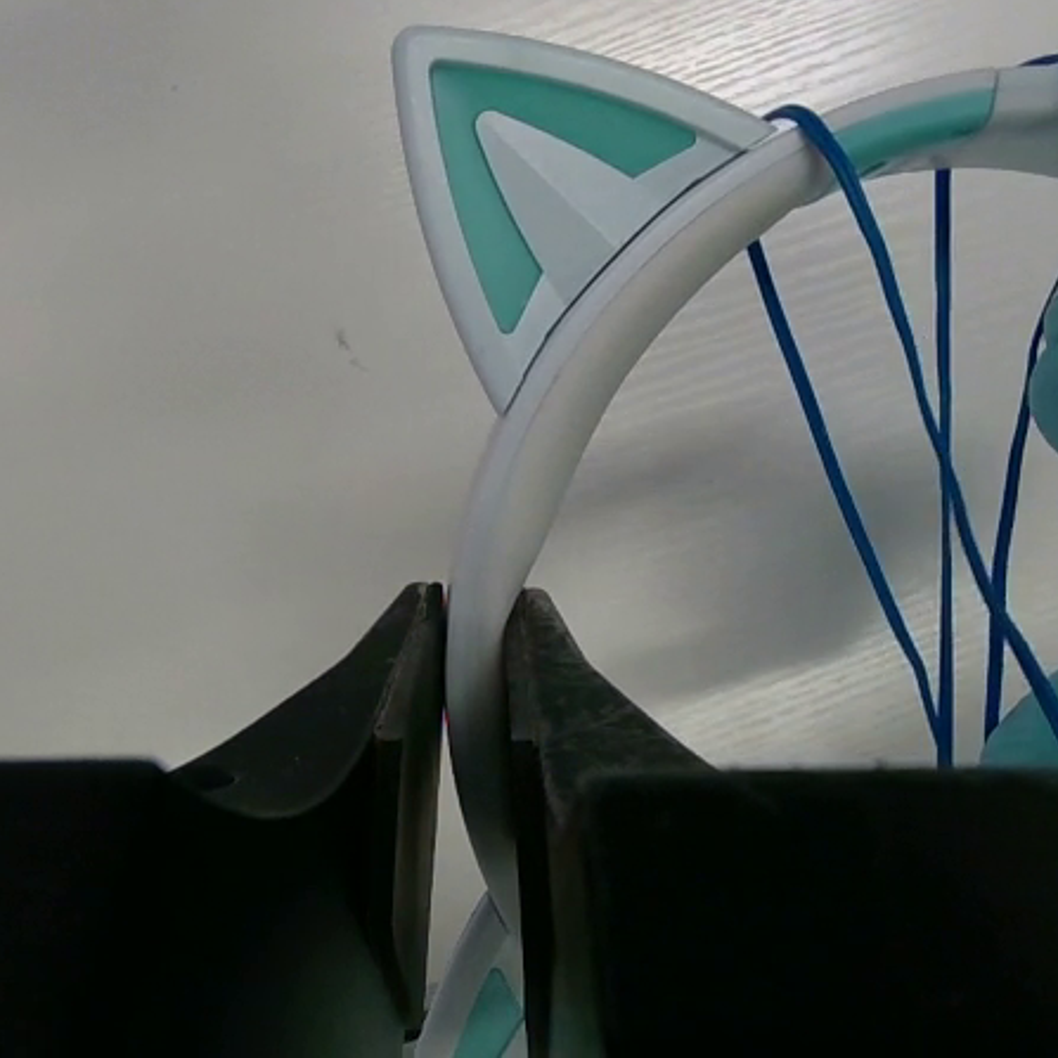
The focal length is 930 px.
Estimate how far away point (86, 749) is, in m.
0.270
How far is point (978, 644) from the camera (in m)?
0.271
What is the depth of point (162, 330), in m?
0.263
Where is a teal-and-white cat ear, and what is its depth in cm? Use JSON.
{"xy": [545, 147], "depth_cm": 12.4}
